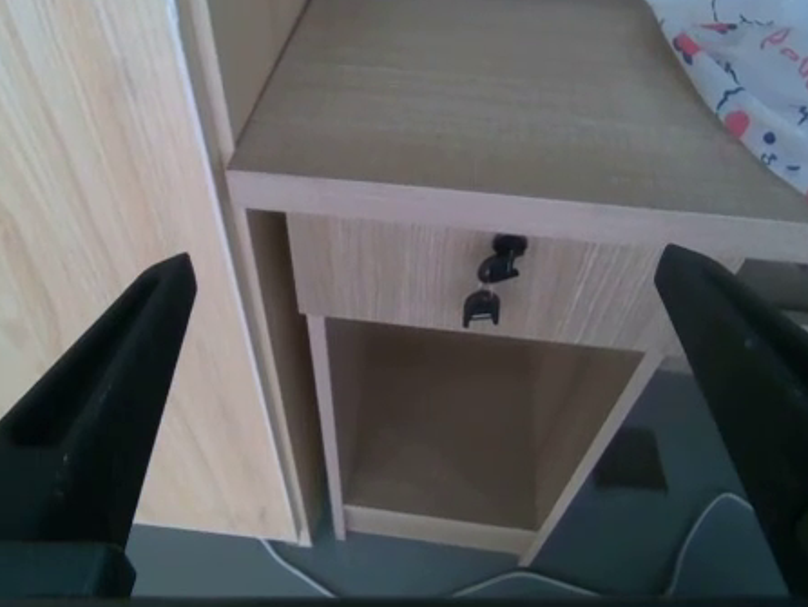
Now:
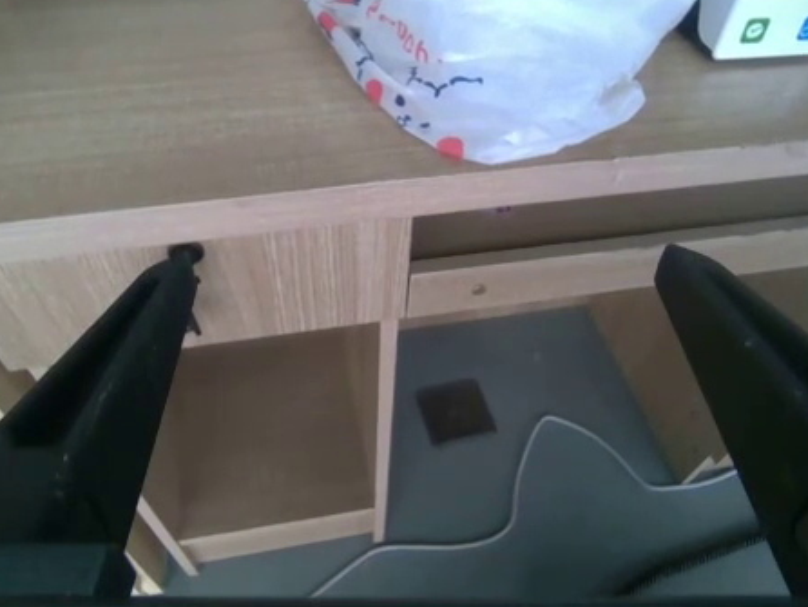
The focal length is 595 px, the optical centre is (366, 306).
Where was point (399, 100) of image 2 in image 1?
[768, 137]
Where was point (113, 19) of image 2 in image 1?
[453, 10]
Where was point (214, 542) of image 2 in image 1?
[370, 516]
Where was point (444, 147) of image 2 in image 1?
out of view
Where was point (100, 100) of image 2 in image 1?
[451, 86]
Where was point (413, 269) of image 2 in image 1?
hidden
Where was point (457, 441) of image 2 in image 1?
[623, 490]
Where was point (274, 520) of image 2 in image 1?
[435, 514]
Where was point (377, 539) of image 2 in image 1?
[523, 563]
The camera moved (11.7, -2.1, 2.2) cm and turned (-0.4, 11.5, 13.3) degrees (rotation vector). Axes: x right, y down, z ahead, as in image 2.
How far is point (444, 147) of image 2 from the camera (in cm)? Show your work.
In image 1: out of view, so can't triangulate
Depth ≈ 35.7 cm
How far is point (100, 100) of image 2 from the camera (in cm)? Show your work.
In image 1: (451, 86)
Lens distortion: small
Without the rotation = (451, 86) rotated by (0.4, -11.5, -13.3) degrees = (279, 81)
Disparity in x = 279 - 100 = 179 px
Pixels from centre = 279 - 366 = -87 px
Depth = (focal length · move right - pixels from centre · move ahead) / disparity = (595 · 11.7 - (-87) · 2.2) / 179 = (6961.5 - (-191.4)) / 179 = 7152.9 / 179 = 40.0 cm
